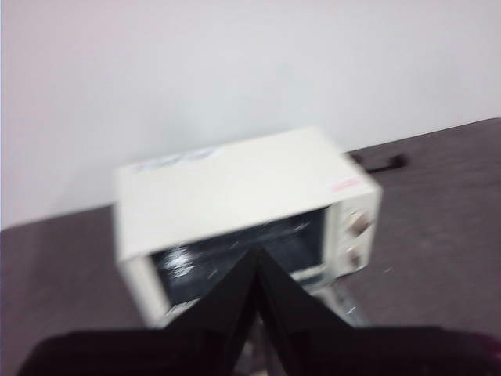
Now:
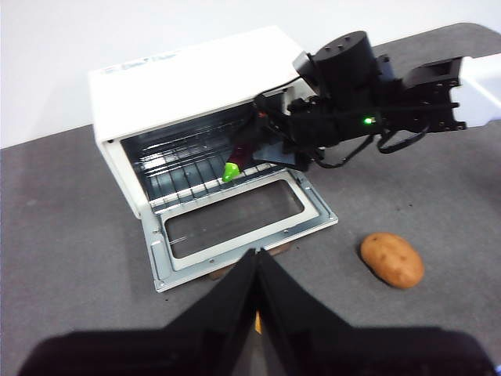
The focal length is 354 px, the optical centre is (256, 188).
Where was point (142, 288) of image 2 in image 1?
out of view
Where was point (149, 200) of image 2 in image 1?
[168, 311]
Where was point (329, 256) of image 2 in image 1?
out of view
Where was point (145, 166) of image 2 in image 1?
[167, 265]
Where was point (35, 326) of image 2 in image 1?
out of view
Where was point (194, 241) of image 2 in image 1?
hidden
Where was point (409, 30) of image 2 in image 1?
[447, 126]
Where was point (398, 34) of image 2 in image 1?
[436, 128]
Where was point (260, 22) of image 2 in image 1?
[296, 114]
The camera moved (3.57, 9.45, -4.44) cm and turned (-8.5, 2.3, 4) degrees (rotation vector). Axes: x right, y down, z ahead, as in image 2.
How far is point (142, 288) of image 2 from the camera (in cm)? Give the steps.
Same point in image 1: out of view, so can't triangulate
Estimated depth: about 55.0 cm
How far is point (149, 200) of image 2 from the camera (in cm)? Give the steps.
Same point in image 1: (168, 311)
Lens distortion: small
Without the rotation = (168, 311) rotated by (8.5, -2.3, -4) degrees = (163, 262)
Parallax in y = 262 - 200 = 62 px
Pixels from centre = 262 - 188 = 74 px
Depth = (focal length * move down - pixels from centre * move ahead) / parallax = (354 * 9.45 - 74 * (-4.44)) / 62 = (3345.3 - (-328.56)) / 62 = 3673.86 / 62 = 59.3 cm
